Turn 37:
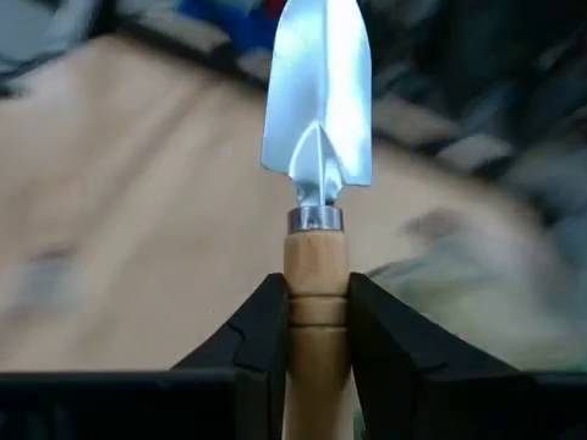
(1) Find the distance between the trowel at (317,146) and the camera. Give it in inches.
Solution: About 4.0 in.
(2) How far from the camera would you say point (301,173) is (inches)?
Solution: Somewhere near 4.0 in.
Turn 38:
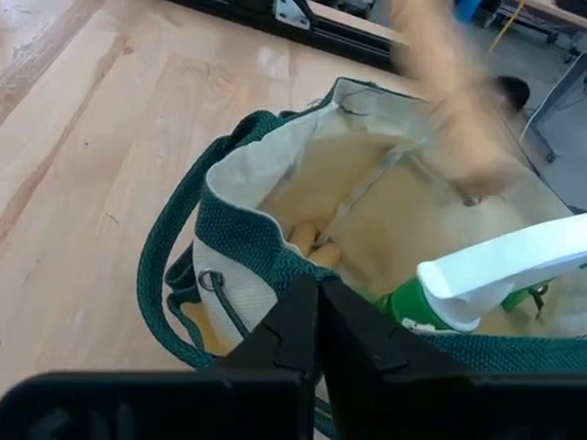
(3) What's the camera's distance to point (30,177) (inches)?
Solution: The camera is 10.5 in from point (30,177).
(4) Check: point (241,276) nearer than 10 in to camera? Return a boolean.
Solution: true
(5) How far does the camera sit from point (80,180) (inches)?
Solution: That's 11.0 in.
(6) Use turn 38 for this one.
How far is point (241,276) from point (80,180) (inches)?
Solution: Somewhere around 8.2 in.
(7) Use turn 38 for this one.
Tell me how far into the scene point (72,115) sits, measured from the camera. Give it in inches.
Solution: 12.6 in, roughly.
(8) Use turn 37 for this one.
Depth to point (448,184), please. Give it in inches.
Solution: Roughly 26.0 in from the viewpoint.
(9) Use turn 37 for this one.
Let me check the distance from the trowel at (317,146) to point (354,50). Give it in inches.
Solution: Just about 1.1 in.
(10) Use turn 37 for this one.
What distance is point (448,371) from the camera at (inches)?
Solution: About 2.3 in from the camera.
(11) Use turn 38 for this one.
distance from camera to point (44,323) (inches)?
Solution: About 8.3 in from the camera.
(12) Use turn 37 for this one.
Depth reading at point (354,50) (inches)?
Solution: 4.2 in, roughly.
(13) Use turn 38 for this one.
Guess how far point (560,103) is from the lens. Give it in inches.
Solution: Its depth is about 105.4 in.
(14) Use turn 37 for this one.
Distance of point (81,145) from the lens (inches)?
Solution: The depth is 15.6 in.
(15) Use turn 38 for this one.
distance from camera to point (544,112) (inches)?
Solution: Point (544,112) sits about 106.8 in away.
